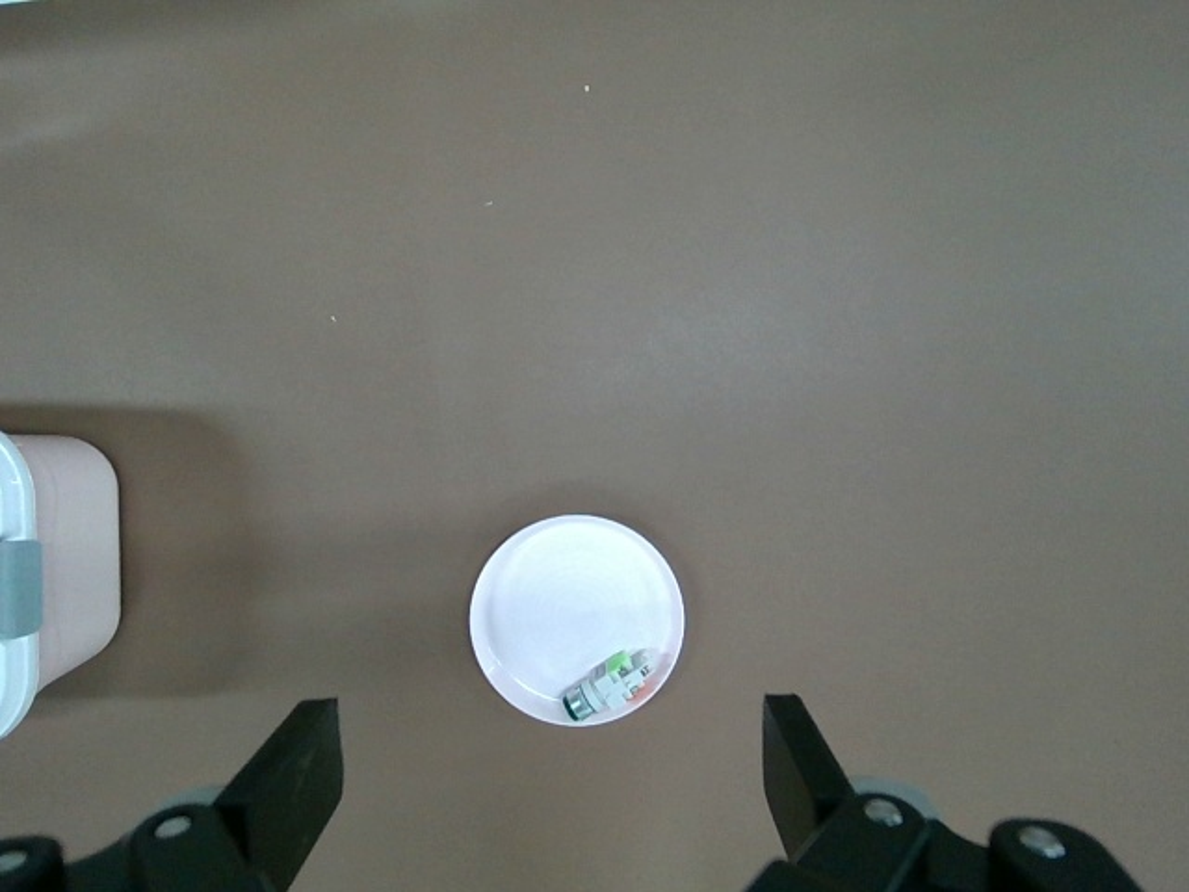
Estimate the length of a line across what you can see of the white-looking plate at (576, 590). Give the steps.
Actual span: about 18.4 cm
Edge pixels: (470, 620), (682, 620)
Apparent span = 682 - 470 = 212 px
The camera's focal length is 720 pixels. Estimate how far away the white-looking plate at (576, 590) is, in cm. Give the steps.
Distance = focal length * actual span / apparent span = 720 * 18.4 / 212 = 62.5 cm
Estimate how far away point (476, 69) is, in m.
0.61
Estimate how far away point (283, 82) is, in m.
0.61
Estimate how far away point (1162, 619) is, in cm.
63.3
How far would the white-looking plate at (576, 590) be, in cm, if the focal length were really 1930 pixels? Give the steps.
Distance = focal length * actual span / apparent span = 1930 * 18.4 / 212 = 167.5 cm
